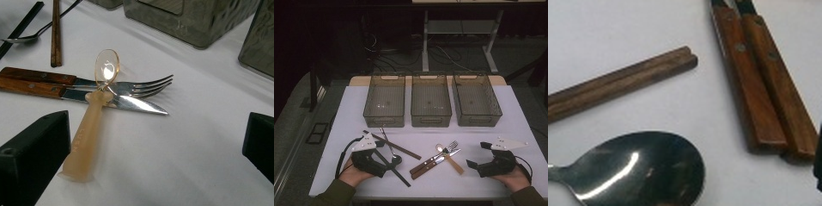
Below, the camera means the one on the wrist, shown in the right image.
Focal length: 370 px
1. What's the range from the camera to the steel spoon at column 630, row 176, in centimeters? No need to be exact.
14 cm.
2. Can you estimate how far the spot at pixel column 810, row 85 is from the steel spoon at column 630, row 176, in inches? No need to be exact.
5 in.
